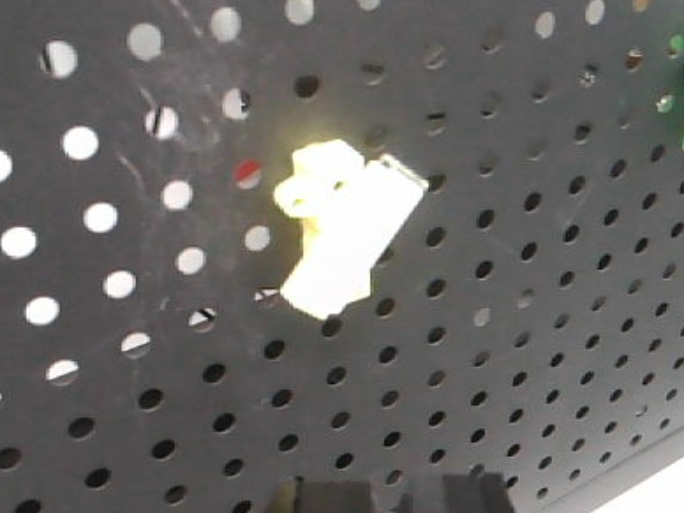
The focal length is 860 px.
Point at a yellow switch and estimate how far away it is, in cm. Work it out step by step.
Pixel: (351, 203)
Edges: (289, 302), (365, 161)
Span in pixels = √((365 - 289)² + (302 - 161)²) = 160 px
Physical span ≈ 3.6 cm
Distance from the camera = focal length × physical span / span in pixels = 860 × 3.6 / 160 = 19.4 cm
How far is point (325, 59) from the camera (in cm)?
18.3
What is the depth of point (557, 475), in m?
0.315
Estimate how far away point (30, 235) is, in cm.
16.8
